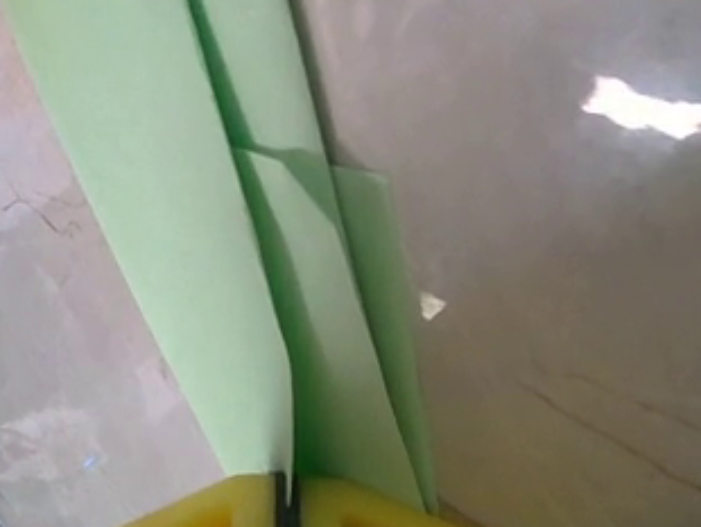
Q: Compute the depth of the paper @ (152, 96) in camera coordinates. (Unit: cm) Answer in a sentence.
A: The z-distance from the camera to the paper @ (152, 96) is 8.5 centimetres.
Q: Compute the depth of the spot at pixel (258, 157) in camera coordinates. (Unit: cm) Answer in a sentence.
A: The z-distance from the camera to the spot at pixel (258, 157) is 7.6 centimetres.
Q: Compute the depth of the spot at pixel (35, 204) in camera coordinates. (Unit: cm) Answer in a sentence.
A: The z-distance from the camera to the spot at pixel (35, 204) is 12.8 centimetres.
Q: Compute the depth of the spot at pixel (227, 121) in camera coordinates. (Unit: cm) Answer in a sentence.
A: The z-distance from the camera to the spot at pixel (227, 121) is 7.8 centimetres.
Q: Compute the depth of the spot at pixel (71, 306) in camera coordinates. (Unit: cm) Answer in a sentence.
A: The z-distance from the camera to the spot at pixel (71, 306) is 13.5 centimetres.
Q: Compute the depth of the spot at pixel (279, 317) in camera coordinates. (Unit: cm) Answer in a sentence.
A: The z-distance from the camera to the spot at pixel (279, 317) is 8.5 centimetres.
